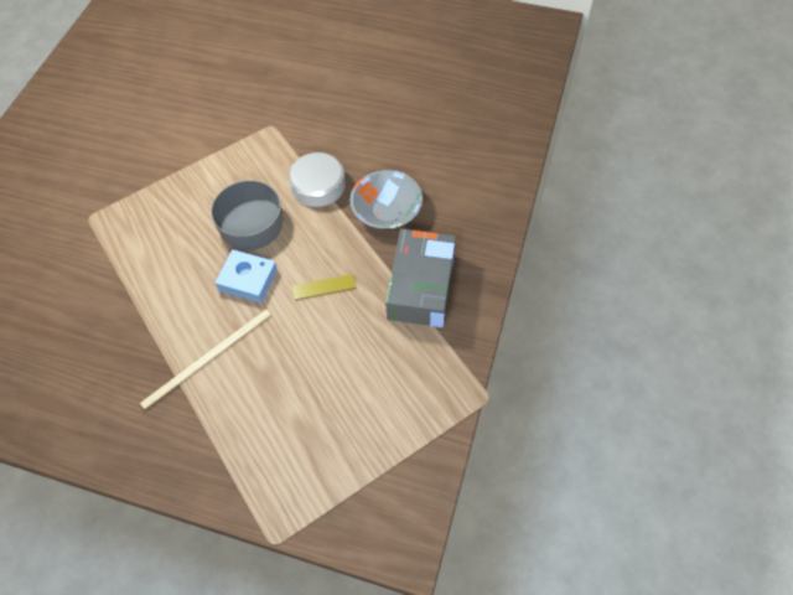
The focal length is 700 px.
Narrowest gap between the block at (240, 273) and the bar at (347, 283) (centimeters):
3
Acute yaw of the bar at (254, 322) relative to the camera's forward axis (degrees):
51
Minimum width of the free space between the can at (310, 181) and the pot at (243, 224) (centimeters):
3
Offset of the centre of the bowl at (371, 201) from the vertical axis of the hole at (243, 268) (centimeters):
23
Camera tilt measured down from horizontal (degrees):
61
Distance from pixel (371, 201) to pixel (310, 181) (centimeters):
10
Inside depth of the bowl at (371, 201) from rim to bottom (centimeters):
3
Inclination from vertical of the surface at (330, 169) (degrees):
90
